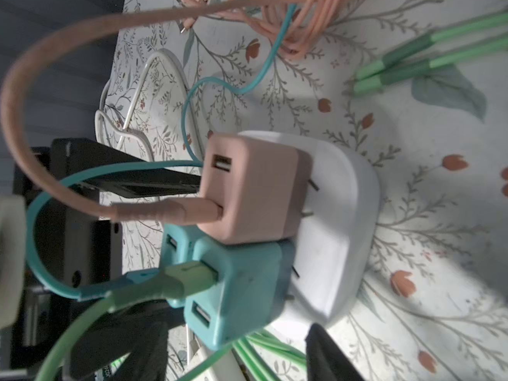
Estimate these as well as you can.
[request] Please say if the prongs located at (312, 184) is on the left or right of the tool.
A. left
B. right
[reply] B
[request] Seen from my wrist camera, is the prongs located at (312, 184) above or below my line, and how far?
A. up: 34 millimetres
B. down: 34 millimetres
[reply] A
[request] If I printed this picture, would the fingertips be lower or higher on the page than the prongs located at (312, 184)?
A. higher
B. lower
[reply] B
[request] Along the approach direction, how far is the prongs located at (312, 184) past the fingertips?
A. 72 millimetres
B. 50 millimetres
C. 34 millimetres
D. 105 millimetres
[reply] B
